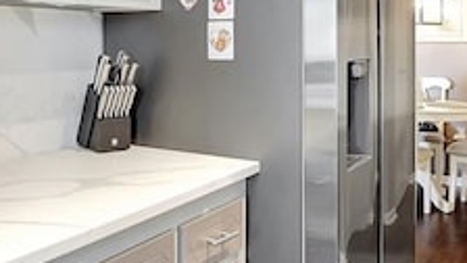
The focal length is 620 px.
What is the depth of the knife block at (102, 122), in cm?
215.0
